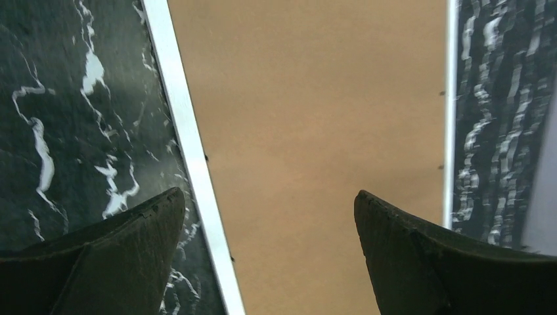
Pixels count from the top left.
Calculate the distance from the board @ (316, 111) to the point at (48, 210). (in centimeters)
22.8 centimeters
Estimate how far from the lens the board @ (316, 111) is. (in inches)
10.7 inches
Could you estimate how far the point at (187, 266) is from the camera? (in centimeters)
25.4 centimeters
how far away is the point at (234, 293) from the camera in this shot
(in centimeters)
27.5 centimeters
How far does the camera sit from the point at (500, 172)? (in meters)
0.483 meters
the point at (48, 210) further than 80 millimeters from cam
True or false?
True
